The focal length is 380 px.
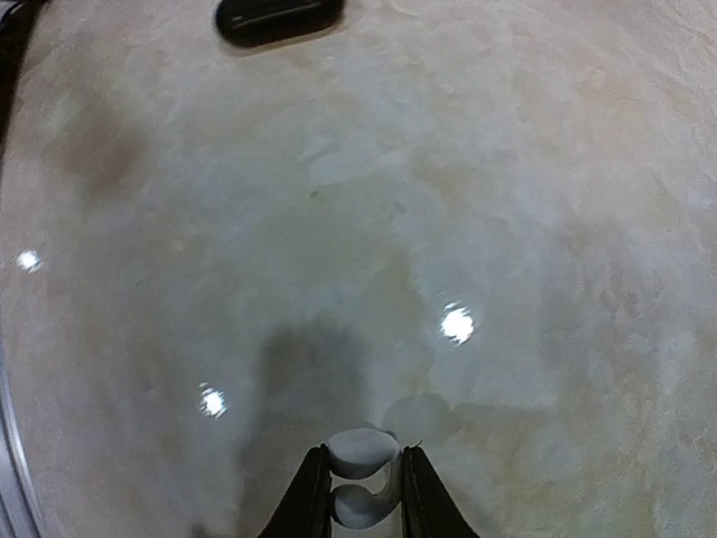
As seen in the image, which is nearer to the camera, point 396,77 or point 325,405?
point 325,405

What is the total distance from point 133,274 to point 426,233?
0.122m

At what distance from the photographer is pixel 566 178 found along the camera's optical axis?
13.9 centimetres

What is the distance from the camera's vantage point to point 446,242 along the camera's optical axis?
13.7 cm

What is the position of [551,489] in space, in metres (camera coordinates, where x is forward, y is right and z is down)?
(0.113, 0.071, 0.082)

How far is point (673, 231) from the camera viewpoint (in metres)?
0.130

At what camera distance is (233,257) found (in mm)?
142

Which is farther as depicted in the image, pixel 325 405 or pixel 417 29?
pixel 417 29

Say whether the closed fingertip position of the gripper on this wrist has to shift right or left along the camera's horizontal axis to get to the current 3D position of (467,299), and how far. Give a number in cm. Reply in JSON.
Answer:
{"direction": "right", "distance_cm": 3.7}

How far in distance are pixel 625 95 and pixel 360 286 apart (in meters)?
0.163

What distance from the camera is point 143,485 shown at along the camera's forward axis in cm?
12.3

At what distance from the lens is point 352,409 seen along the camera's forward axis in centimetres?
12.6

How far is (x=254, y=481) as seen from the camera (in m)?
0.122

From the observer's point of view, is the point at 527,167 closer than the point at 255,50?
Yes

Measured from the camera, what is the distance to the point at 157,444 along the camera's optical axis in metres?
0.127

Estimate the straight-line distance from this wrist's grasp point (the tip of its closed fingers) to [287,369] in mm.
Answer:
49

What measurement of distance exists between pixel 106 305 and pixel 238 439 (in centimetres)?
8.2

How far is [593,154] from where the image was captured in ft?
0.461

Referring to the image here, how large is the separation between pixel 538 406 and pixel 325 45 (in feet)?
0.596

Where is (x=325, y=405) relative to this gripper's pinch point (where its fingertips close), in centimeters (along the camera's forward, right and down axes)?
(3.4, -1.3, -0.5)

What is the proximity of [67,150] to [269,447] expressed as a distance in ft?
0.625

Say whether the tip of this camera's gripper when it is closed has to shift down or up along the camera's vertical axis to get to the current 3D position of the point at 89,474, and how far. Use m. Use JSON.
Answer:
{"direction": "down", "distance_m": 0.041}

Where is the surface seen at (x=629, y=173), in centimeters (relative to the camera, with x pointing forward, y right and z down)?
(13.7, 11.9, -4.2)

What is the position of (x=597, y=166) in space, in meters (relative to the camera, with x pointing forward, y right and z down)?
(0.139, 0.102, -0.044)
